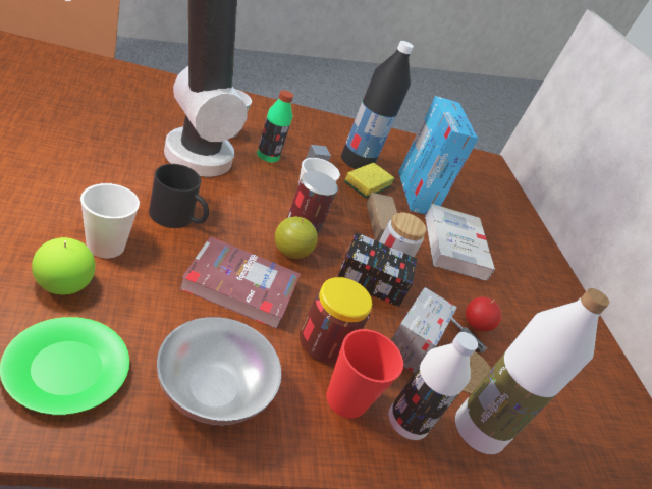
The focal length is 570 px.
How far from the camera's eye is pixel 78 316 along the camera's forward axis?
81.9cm

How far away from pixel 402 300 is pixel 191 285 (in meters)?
0.39

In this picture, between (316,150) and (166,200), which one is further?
(316,150)

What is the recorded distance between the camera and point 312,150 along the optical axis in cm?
132.0

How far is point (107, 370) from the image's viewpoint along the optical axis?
0.76 meters

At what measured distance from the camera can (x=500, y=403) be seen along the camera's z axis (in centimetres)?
80.8

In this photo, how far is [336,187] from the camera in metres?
1.09

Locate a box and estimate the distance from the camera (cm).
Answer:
(380, 213), 121.2 cm

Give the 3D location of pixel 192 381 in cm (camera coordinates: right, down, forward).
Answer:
(-18.8, 19.2, 79.3)

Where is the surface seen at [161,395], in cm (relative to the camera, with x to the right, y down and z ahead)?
(-22.3, 20.5, 76.6)

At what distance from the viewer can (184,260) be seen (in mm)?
971

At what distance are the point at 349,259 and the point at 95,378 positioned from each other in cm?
46.7

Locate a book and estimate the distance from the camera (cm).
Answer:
[458,242], 122.3 cm

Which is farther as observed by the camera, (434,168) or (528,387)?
(434,168)

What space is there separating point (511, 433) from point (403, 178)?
0.72 m

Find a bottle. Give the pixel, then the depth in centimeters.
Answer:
(531, 373), 76.0 centimeters

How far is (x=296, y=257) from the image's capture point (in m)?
1.04

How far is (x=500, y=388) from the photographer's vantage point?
0.80m

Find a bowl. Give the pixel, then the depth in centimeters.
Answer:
[218,370], 82.1 centimeters

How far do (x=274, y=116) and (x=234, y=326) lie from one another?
1.809ft
